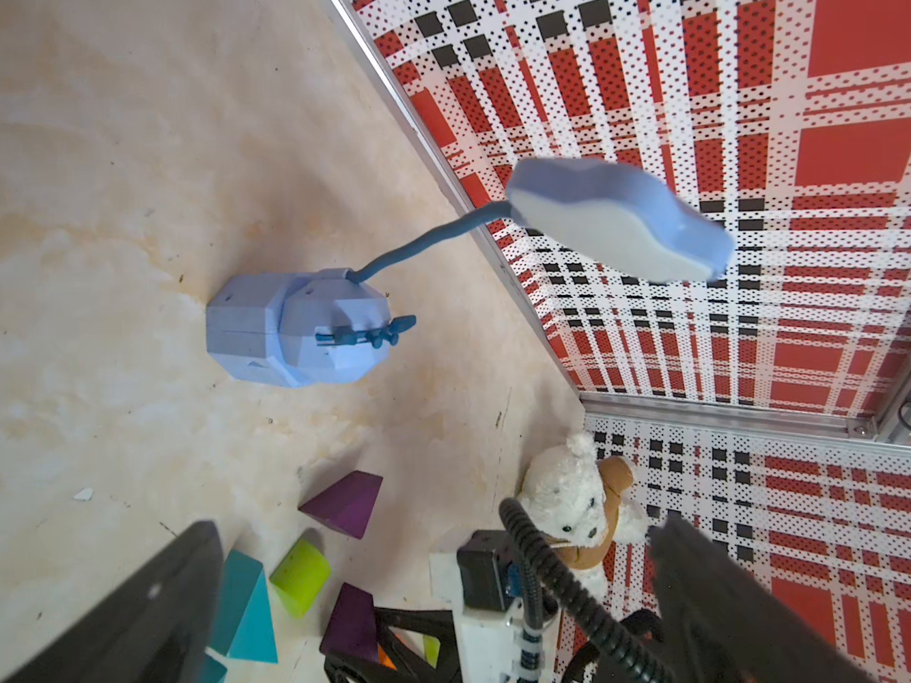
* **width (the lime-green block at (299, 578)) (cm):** 3
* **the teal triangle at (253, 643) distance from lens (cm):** 25
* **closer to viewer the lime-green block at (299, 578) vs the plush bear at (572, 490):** lime-green block
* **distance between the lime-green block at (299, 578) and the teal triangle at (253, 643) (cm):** 5
